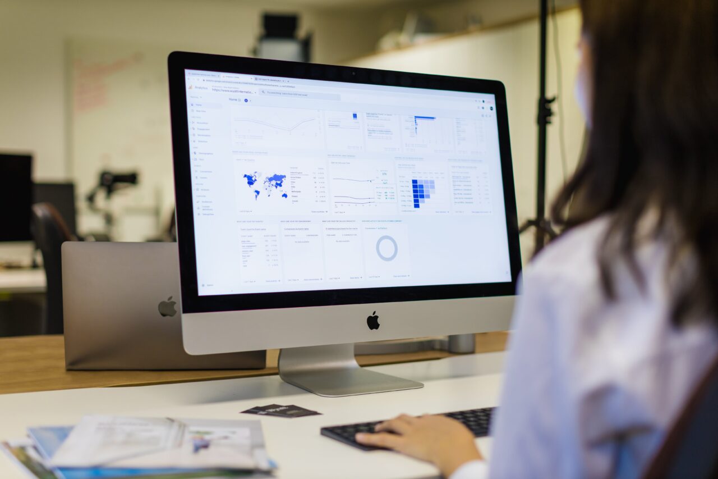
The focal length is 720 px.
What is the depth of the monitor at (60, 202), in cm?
345.3
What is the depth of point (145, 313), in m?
1.133
